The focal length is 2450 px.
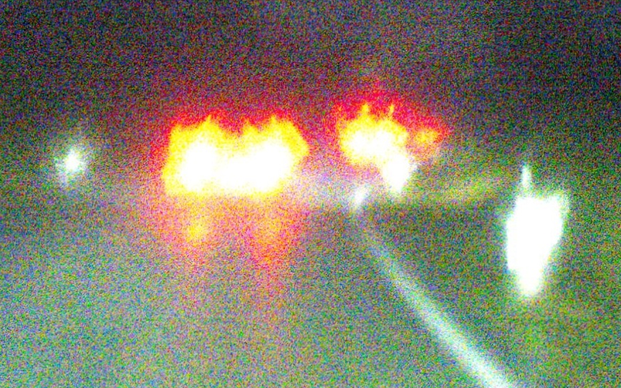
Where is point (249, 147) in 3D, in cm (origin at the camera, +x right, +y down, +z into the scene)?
(-111, -85, 4468)

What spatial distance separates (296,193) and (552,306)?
2332 centimetres

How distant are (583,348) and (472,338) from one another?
65.9 inches

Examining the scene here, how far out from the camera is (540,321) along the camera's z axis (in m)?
19.6

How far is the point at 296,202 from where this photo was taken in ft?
148

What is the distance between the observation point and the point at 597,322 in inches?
821

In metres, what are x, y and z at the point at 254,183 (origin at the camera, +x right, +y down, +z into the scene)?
(-1.01, -0.19, 44.69)

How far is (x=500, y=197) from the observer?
2178cm

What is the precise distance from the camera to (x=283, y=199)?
44.6 metres

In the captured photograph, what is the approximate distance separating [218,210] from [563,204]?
23.1 metres

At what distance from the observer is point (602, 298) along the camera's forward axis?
21650mm

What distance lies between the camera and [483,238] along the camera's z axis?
857 inches

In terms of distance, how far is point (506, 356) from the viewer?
17307 mm

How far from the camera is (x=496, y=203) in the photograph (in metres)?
22.0

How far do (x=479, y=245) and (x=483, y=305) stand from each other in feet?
1.91

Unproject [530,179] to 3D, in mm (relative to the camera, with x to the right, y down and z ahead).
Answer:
(1962, -133, 21987)
